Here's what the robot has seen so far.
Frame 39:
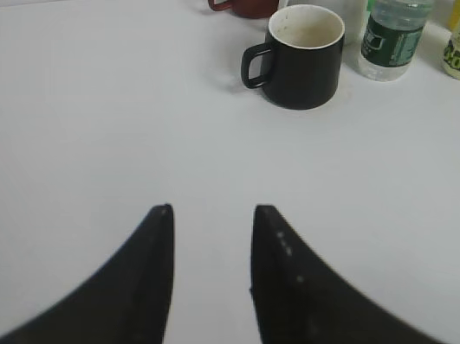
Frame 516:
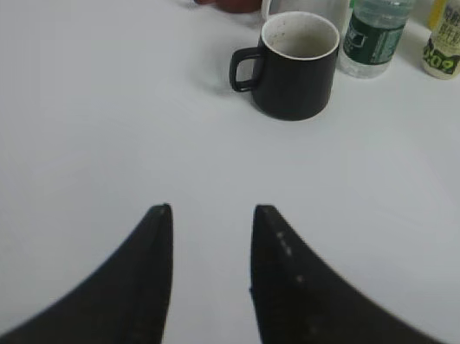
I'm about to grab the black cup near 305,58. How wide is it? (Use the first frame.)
around 101 mm
